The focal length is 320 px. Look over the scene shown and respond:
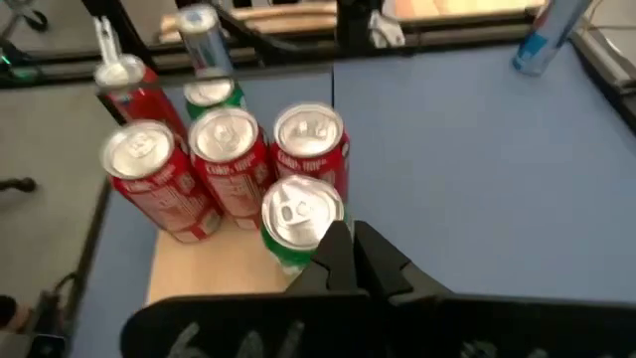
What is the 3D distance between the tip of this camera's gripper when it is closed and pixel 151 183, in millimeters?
195

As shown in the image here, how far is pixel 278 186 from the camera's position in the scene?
0.225 meters

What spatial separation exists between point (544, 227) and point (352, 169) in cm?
24.0

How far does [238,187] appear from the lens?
26.3 centimetres

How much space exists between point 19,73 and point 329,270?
2.349 feet

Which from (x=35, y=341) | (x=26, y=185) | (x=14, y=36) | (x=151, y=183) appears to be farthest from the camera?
(x=14, y=36)

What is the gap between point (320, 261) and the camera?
7.4 cm

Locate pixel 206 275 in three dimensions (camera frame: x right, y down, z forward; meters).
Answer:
(-0.115, 0.093, 0.316)

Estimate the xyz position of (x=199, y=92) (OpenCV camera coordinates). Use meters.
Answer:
(-0.133, -0.095, 0.345)

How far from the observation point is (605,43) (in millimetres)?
534

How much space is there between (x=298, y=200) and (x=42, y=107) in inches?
80.16

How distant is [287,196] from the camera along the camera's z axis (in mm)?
220

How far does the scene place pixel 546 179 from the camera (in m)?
0.416

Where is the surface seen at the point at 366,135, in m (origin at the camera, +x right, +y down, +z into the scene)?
(0.061, -0.065, 0.460)

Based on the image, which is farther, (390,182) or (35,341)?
(390,182)

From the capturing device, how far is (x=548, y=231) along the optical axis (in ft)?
1.244

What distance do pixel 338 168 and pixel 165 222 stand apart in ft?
0.530

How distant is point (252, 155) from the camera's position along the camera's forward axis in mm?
253

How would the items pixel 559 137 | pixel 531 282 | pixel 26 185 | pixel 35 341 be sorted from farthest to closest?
1. pixel 26 185
2. pixel 559 137
3. pixel 531 282
4. pixel 35 341

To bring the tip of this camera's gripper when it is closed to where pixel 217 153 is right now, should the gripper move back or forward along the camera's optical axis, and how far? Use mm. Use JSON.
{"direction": "forward", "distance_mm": 138}

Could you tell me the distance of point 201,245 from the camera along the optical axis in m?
0.332

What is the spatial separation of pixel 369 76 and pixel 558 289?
0.384 metres

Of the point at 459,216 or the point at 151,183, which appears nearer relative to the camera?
the point at 151,183

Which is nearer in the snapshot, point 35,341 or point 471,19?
point 35,341

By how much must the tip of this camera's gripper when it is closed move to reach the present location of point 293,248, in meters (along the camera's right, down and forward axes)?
(-0.029, 0.023, 0.095)

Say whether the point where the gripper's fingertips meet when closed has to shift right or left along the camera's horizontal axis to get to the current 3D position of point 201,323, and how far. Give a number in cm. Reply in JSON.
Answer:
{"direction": "left", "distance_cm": 2.4}

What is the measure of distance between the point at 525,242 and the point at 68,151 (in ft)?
5.934
